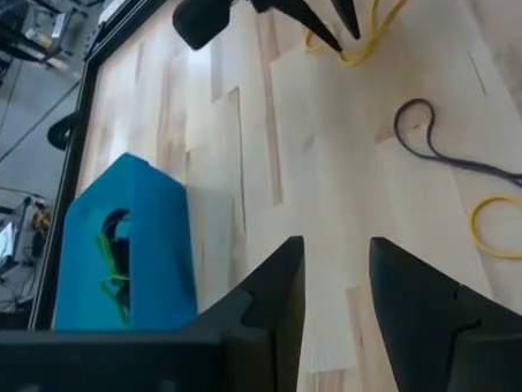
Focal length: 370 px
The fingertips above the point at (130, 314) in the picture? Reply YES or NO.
YES
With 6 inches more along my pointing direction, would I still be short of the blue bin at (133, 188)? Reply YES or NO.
YES
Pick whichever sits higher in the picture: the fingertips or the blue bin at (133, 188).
the blue bin at (133, 188)
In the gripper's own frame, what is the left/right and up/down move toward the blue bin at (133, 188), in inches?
left: 6.4 / down: 2.3
